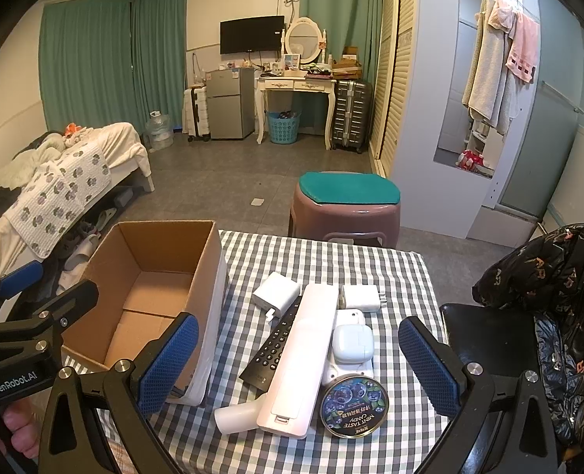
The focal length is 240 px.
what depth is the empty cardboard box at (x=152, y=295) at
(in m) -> around 0.34m
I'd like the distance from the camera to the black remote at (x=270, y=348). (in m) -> around 0.27m
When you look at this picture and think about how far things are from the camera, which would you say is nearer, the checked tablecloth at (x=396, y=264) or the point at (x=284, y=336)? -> the point at (x=284, y=336)
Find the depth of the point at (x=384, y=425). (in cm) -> around 20cm
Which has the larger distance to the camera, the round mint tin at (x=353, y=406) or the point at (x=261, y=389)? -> the point at (x=261, y=389)
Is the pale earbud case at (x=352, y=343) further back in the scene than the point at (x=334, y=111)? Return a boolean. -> false
